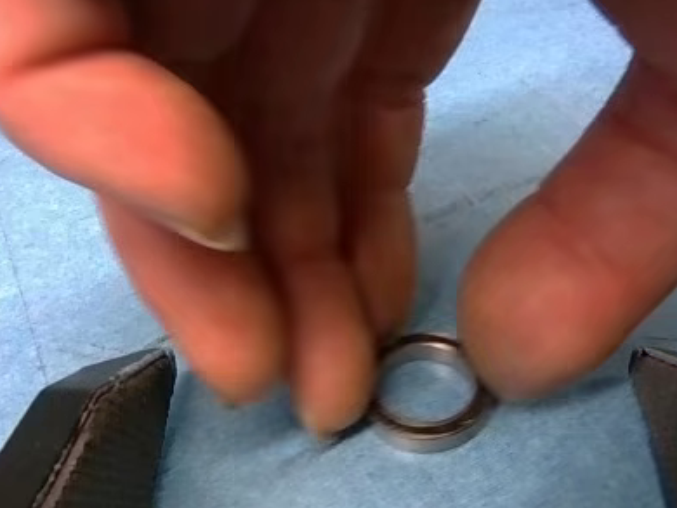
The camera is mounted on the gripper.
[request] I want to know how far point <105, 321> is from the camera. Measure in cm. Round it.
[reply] 13 centimeters
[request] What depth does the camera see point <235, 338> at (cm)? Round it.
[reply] 8 centimeters
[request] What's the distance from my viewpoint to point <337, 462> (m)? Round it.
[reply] 0.10 meters
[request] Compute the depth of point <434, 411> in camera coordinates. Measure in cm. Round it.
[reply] 11 centimeters
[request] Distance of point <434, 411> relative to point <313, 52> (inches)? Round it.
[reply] 2 inches
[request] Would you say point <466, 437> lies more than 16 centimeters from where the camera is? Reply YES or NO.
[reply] NO
